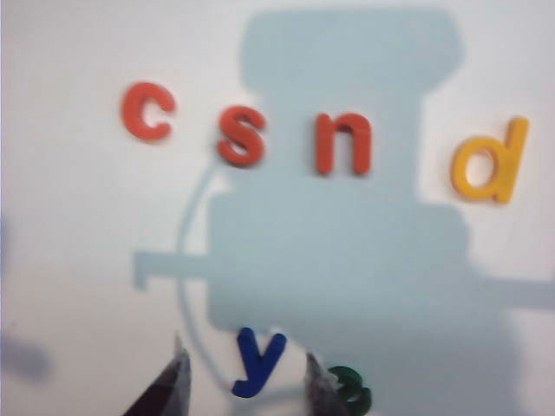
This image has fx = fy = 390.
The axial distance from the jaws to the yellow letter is eight centimetres.
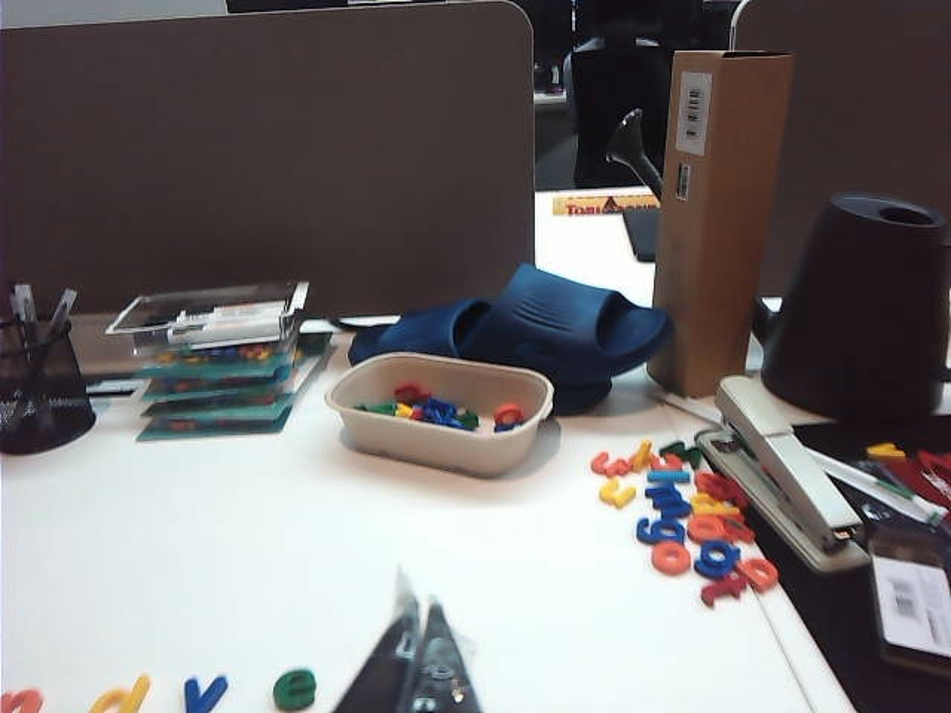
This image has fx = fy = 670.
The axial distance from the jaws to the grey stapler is thirty-two centimetres.
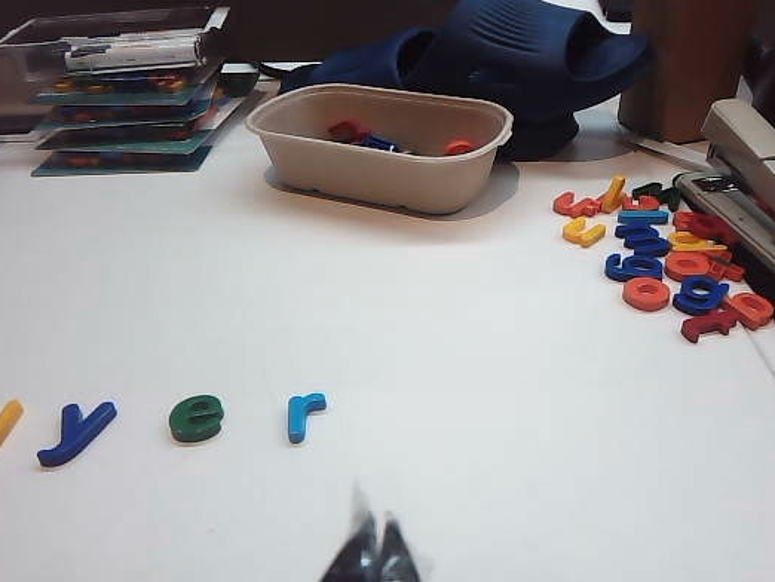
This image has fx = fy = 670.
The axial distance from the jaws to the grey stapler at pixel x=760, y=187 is thirty-one centimetres.
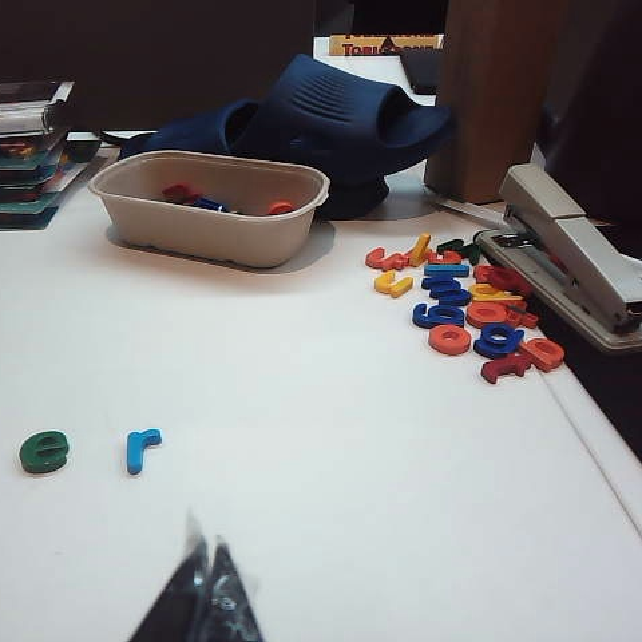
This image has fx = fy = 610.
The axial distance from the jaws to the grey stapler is thirty-one centimetres.
